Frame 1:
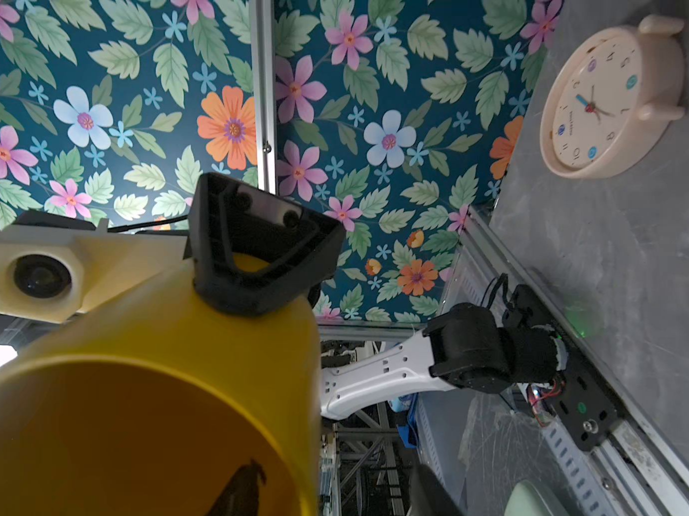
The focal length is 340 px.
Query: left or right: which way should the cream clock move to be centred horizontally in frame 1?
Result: left
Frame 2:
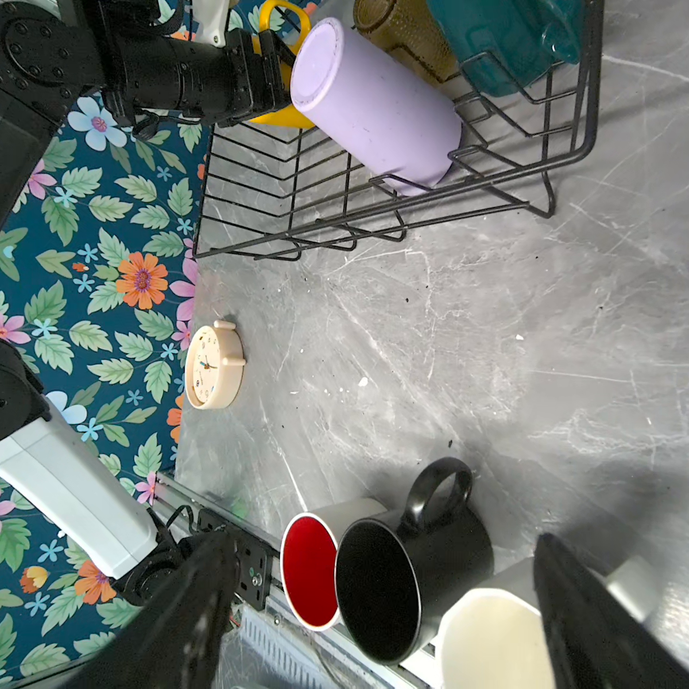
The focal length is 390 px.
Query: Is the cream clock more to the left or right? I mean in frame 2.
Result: left
